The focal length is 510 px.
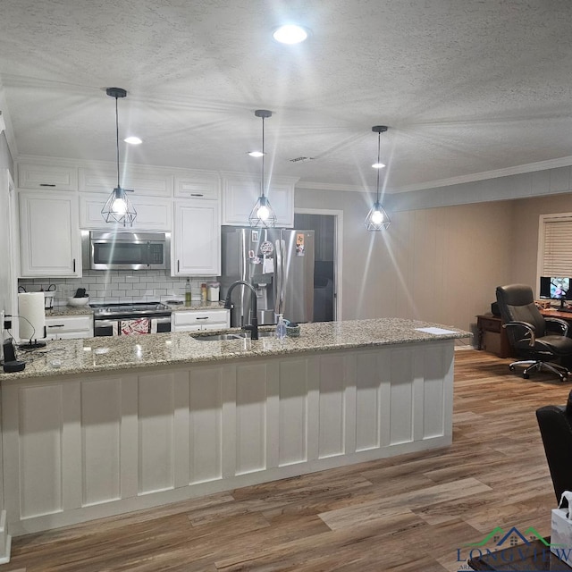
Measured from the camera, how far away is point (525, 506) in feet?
9.30

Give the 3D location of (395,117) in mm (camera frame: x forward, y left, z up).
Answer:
(3504, -759, 1169)

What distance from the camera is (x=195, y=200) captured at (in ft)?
18.4

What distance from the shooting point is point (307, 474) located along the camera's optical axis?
3.24 metres

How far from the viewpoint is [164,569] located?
2262 mm

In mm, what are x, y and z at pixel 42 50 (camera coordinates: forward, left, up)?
(2357, 1137, 1099)

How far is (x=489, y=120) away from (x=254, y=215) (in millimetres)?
2794

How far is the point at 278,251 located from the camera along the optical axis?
19.0 feet

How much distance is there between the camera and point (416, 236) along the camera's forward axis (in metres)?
7.32

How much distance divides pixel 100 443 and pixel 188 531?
2.12ft

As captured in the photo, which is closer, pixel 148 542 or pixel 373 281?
pixel 148 542

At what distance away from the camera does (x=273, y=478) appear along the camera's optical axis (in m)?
3.15

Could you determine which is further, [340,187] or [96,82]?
[340,187]

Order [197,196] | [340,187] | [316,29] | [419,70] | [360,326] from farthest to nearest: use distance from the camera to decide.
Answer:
[340,187] > [197,196] > [360,326] > [419,70] > [316,29]

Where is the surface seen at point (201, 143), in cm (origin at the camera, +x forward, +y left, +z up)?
(431, 72, 122)

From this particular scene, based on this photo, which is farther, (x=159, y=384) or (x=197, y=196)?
(x=197, y=196)

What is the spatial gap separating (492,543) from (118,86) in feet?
10.1

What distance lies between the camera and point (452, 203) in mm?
6266

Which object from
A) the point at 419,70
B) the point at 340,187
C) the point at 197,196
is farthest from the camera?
the point at 340,187

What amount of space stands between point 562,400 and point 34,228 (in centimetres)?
543

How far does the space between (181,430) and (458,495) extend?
1.66 meters

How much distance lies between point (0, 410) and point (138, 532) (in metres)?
0.91

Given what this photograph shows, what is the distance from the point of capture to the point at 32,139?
418 centimetres
